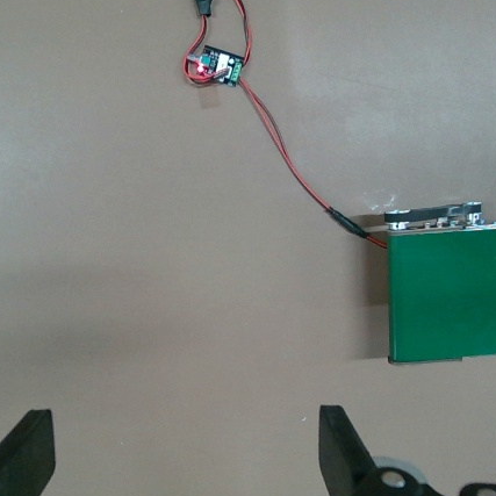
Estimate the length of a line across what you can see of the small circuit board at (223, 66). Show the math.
Real span ≈ 5.0 cm
Edge pixels: (198, 59), (239, 72)
Span in pixels = sqrt((239 - 198)^2 + (72 - 59)^2) = 43 px
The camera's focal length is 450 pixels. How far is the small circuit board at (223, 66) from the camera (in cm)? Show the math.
Distance = focal length * real span / span in pixels = 450 * 5.0 / 43 = 52.3 cm
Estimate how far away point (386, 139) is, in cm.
54.6
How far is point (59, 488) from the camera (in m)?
0.62
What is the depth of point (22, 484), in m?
0.12
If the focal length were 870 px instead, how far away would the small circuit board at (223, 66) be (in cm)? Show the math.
Distance = focal length * real span / span in pixels = 870 * 5.0 / 43 = 101.2 cm
